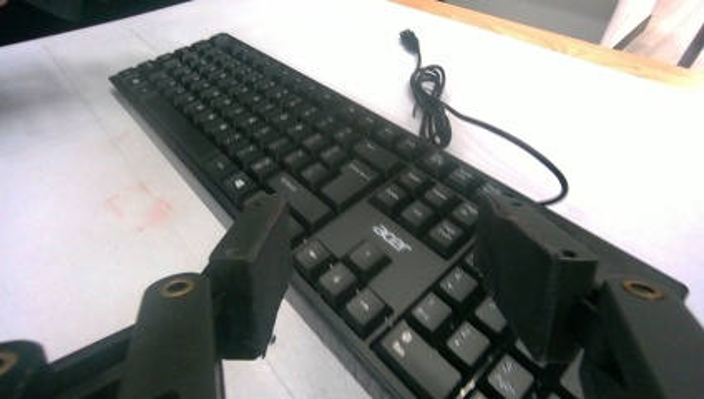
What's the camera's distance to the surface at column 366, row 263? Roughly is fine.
About 18 centimetres.
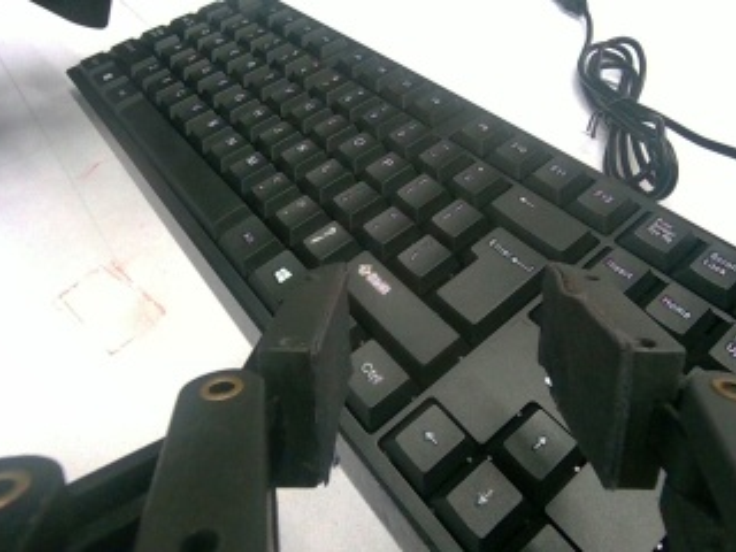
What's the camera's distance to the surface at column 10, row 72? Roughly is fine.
About 33 centimetres.
